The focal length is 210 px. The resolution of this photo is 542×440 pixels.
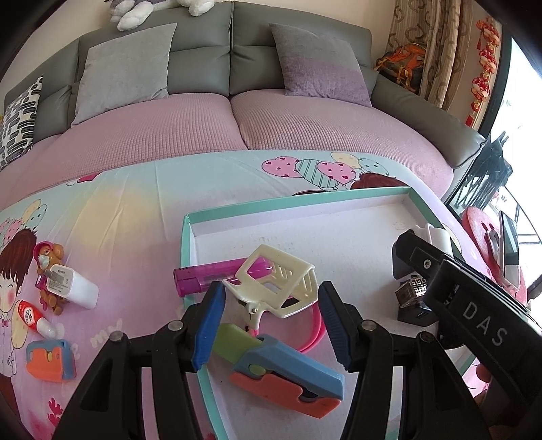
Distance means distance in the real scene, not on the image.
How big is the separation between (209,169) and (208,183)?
35mm

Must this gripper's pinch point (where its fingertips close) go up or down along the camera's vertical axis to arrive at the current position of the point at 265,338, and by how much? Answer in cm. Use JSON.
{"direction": "down", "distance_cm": 2.7}

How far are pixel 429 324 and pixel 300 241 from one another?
0.16 metres

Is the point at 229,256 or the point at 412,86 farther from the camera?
the point at 412,86

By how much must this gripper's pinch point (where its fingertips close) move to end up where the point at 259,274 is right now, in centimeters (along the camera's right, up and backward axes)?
(-0.7, 0.6, -1.0)

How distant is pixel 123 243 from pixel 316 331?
20.2 cm

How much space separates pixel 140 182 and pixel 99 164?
0.16 meters

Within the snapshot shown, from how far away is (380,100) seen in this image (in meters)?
0.79

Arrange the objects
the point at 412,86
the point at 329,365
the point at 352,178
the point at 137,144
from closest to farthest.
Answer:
the point at 329,365, the point at 352,178, the point at 137,144, the point at 412,86

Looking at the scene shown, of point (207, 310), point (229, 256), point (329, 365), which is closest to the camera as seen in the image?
point (207, 310)

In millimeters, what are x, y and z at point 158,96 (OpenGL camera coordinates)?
(-378, 462, -519)

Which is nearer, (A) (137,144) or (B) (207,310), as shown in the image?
(B) (207,310)

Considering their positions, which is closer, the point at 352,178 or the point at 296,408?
the point at 296,408

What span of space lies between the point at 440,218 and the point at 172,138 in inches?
19.79

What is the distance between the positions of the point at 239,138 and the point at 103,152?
0.30m

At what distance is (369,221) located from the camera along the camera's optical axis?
0.748 feet

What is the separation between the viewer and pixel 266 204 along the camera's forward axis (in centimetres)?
19.4

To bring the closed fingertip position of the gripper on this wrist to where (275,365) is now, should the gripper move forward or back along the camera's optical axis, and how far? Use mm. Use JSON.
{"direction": "back", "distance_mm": 32}

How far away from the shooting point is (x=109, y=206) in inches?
8.15

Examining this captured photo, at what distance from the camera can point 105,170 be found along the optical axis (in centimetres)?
27.6

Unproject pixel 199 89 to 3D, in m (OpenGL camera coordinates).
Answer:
(-0.279, 0.564, -0.640)

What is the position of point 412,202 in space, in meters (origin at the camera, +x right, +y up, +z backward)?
(0.202, 0.043, -0.244)

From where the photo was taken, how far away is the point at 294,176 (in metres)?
0.27

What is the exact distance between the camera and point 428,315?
0.13m

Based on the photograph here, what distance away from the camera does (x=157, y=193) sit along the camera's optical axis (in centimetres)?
22.9

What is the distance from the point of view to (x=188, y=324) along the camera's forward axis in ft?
0.24

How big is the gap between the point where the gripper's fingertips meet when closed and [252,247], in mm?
67
